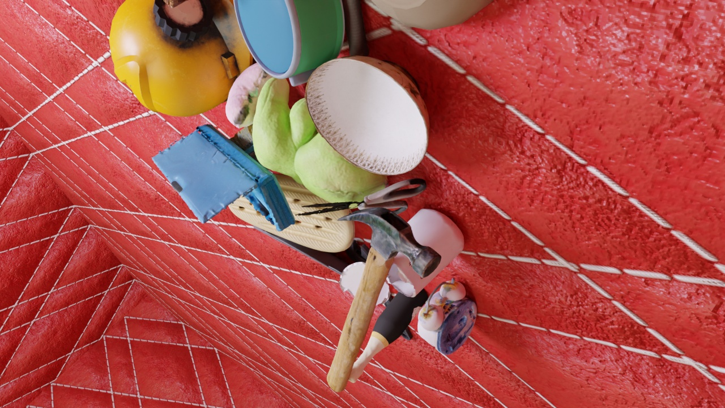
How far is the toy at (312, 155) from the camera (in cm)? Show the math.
Edges: (265, 82), (378, 191)
True size across the view ≈ 19.8 cm
Apparent size = √((378 - 265)² + (191 - 82)²) = 157 px
Focal length ≈ 520 px
Depth = focal length × true size / apparent size = 520 × 19.8 / 157 = 65.6 cm
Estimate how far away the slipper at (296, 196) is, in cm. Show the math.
Edges: (240, 197), (345, 250)
True size across the view ≈ 18.9 cm
Apparent size = √((345 - 240)² + (250 - 197)²) = 118 px
Depth = focal length × true size / apparent size = 520 × 18.9 / 118 = 83.3 cm
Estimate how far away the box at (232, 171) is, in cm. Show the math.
Edges: (198, 126), (282, 230)
True size across the view ≈ 19.1 cm
Apparent size = √((282 - 198)² + (230 - 126)²) = 134 px
Depth = focal length × true size / apparent size = 520 × 19.1 / 134 = 74.1 cm
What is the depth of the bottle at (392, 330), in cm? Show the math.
Edges: (410, 297), (351, 382)
True size across the view ≈ 16.3 cm
Apparent size = √((410 - 351)² + (382 - 297)²) = 103 px
Depth = focal length × true size / apparent size = 520 × 16.3 / 103 = 82.3 cm
